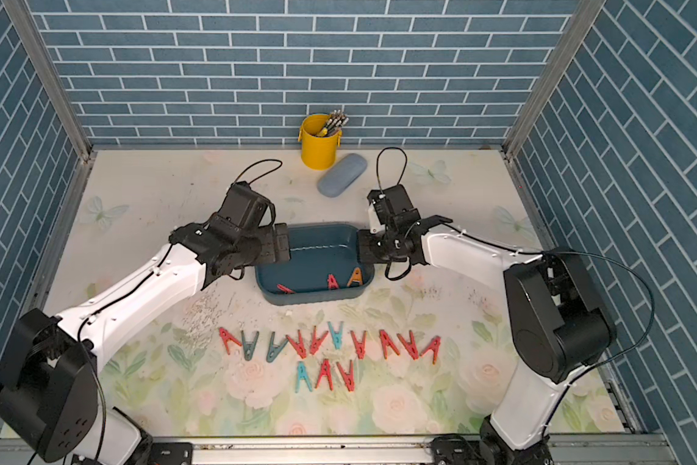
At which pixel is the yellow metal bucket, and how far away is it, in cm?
(319, 148), 114.2 cm
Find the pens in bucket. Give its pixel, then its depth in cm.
(337, 120), 105.9 cm
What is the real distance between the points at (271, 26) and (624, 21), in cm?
70.1
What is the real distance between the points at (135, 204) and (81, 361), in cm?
72.5
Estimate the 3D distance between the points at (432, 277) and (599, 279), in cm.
33.7
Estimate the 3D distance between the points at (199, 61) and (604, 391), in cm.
107.4
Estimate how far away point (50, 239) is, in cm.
109.4
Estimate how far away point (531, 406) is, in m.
0.57
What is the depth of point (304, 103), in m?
1.16
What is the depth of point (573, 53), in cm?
101.7
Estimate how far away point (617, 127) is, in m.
0.89
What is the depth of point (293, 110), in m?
1.18
